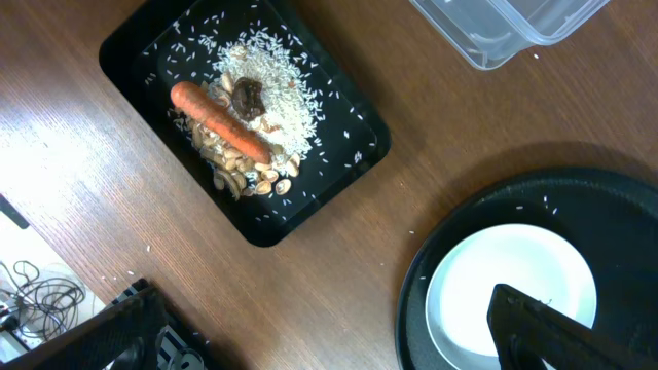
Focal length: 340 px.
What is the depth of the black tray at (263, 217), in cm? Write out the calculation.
Physical size ≈ 19.5 cm
Edge pixels: (175, 154), (315, 38)
Apparent size = √((315 - 175)² + (154 - 38)²) = 182 px
Depth = focal length · physical size / apparent size = 340 · 19.5 / 182 = 36.4 cm
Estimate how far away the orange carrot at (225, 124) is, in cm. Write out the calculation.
Physical size ≈ 12.1 cm
Edge pixels: (173, 86), (270, 158)
Apparent size = √((270 - 173)² + (158 - 86)²) = 121 px
Depth = focal length · physical size / apparent size = 340 · 12.1 / 121 = 34.0 cm
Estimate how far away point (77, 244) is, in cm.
39.5
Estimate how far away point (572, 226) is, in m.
0.37
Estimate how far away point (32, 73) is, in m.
0.38
